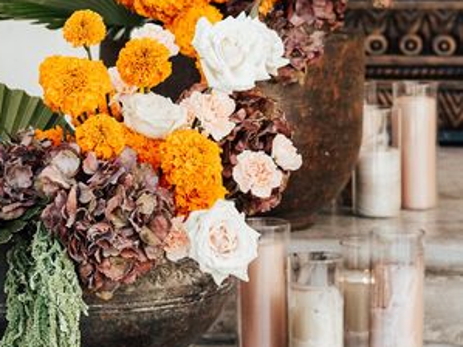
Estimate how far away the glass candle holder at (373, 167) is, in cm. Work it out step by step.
Edge pixels: (377, 105), (376, 219)
Physical size ~ 13.0 cm
Size in the image = sqrt((377 - 376)**2 + (219 - 105)**2) = 114 px
Focal length ~ 2090 px
Depth = focal length * physical size / size in the image = 2090 * 13.0 / 114 = 238.3 cm
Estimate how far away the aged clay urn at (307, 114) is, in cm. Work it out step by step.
Edge pixels: (158, 89), (365, 89)
Physical size ~ 22.3 cm
Size in the image = 365 - 158 = 207 px
Depth = focal length * physical size / size in the image = 2090 * 22.3 / 207 = 225.2 cm
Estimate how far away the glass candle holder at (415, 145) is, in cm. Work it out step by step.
Edge pixels: (415, 81), (414, 211)
Physical size ~ 15.2 cm
Size in the image = sqrt((415 - 414)**2 + (211 - 81)**2) = 130 px
Depth = focal length * physical size / size in the image = 2090 * 15.2 / 130 = 244.4 cm
